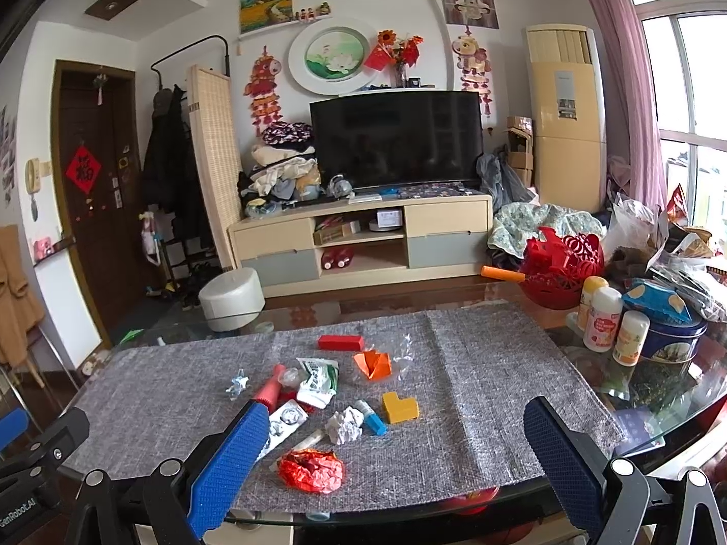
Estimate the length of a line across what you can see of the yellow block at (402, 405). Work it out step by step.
Real span ≈ 4.4 cm
Edges: (383, 410), (417, 402)
Span in pixels = sqrt((417 - 383)^2 + (410 - 402)^2) = 35 px
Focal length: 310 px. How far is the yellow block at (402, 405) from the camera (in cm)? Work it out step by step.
Distance = focal length * real span / span in pixels = 310 * 4.4 / 35 = 39.0 cm
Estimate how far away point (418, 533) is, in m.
0.393
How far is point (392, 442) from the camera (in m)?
0.357
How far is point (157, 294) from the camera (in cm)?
197.8
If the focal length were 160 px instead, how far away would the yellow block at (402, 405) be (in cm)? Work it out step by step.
Distance = focal length * real span / span in pixels = 160 * 4.4 / 35 = 20.1 cm
